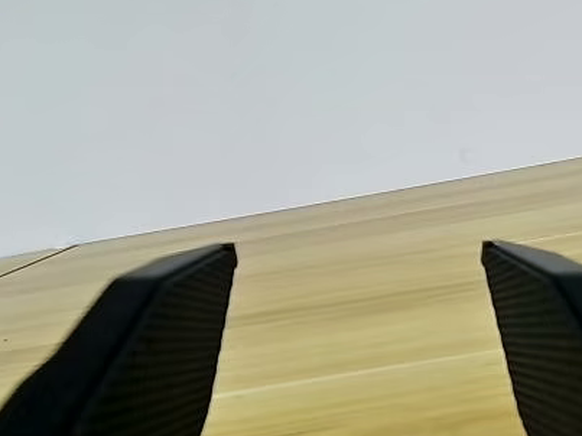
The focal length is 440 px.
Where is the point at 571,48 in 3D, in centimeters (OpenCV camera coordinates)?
(40.1, -24.3, 61.1)

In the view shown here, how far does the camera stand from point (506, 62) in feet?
2.049

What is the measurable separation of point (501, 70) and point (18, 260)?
0.783 m

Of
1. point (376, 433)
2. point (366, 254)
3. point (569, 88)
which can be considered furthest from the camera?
point (569, 88)

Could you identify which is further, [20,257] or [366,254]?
[20,257]

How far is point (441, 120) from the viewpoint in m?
0.652

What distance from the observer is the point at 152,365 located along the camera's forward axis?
0.067 meters

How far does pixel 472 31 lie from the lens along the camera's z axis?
2.026ft

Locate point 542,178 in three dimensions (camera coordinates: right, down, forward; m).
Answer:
(0.354, -0.056, 0.597)

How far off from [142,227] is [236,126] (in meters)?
0.215

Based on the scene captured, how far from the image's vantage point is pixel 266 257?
53.0 centimetres

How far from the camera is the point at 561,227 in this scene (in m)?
0.421

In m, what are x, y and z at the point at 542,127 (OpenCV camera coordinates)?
(0.378, -0.136, 0.640)

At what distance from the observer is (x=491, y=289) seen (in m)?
0.093

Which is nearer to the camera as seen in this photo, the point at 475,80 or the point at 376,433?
the point at 376,433

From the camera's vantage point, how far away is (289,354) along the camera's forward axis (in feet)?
0.972

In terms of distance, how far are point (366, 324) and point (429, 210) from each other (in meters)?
0.297

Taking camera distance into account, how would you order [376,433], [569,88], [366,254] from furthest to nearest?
[569,88] > [366,254] > [376,433]

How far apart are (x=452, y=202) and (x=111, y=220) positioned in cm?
50.8

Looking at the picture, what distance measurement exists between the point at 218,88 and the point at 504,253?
0.621 m

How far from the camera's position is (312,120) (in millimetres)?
659

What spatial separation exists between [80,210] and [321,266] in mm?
432

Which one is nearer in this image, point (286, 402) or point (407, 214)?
point (286, 402)
